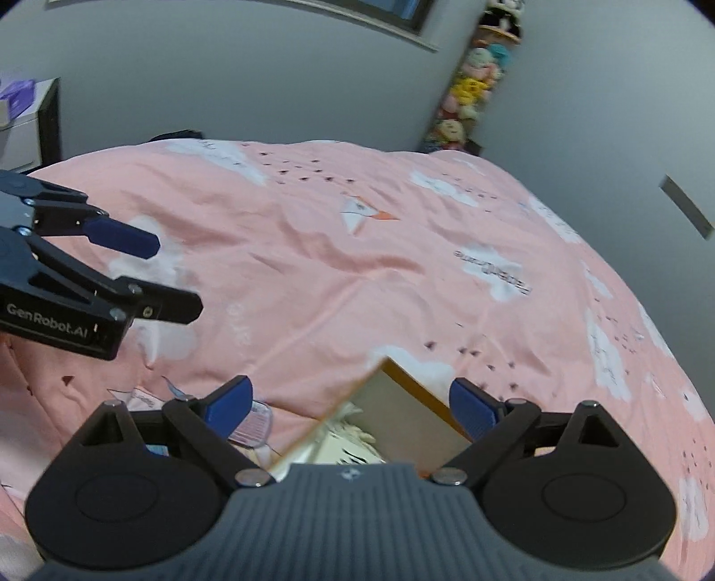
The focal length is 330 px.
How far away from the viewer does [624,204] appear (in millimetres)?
1389

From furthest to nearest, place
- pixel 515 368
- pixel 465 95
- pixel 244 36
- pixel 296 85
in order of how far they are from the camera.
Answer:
1. pixel 465 95
2. pixel 296 85
3. pixel 244 36
4. pixel 515 368

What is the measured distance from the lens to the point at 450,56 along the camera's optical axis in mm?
1601

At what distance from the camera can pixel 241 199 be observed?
407 millimetres

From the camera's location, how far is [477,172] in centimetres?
104.0

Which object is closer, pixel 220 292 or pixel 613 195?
pixel 220 292

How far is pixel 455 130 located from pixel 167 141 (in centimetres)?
193.3

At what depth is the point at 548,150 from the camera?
5.318 feet

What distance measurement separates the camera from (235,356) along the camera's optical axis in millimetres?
346

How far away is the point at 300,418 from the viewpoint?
336mm

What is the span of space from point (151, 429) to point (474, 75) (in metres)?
2.213

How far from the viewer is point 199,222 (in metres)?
0.354

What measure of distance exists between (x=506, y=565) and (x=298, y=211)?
19.11 inches

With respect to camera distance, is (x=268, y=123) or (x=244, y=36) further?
(x=268, y=123)

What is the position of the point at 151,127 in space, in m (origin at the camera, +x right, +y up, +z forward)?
(-0.805, 0.686, 1.032)

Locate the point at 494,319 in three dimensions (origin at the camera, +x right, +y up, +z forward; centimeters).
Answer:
(24.7, -3.5, 54.8)

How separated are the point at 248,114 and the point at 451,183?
982 millimetres

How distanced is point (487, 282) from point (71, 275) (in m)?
0.625

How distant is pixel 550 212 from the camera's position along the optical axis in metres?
1.107

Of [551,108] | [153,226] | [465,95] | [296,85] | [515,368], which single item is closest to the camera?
[153,226]

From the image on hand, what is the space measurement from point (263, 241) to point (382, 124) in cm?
170.8

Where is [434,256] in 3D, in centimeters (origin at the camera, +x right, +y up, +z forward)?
(15.0, 7.9, 60.7)

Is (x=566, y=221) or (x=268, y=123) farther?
(x=566, y=221)
